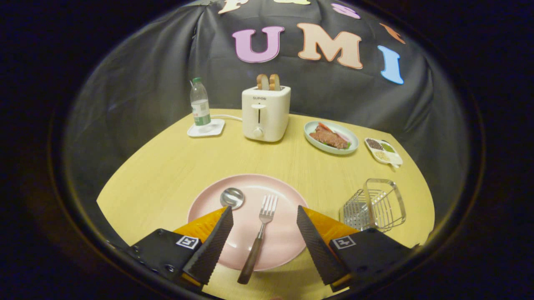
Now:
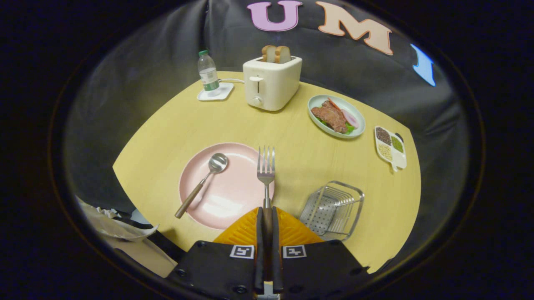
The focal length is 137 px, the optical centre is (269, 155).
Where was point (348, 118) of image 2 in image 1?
[342, 136]
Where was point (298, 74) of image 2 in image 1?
[288, 104]
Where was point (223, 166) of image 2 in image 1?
[240, 201]
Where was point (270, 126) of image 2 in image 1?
[275, 155]
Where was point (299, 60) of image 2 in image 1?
[289, 88]
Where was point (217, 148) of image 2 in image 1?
[226, 182]
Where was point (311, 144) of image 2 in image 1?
[321, 165]
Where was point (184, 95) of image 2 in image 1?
[171, 131]
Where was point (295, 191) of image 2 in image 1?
[326, 210]
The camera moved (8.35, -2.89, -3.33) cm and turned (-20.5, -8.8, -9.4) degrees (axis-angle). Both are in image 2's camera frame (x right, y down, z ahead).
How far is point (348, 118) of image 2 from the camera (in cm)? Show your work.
Same point in image 1: (342, 136)
Lens distortion: too large to triangulate
Estimated depth ≈ 37.6 cm
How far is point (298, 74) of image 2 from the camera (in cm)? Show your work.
Same point in image 1: (288, 104)
Lens distortion: too large to triangulate
Estimated depth ≈ 38.3 cm
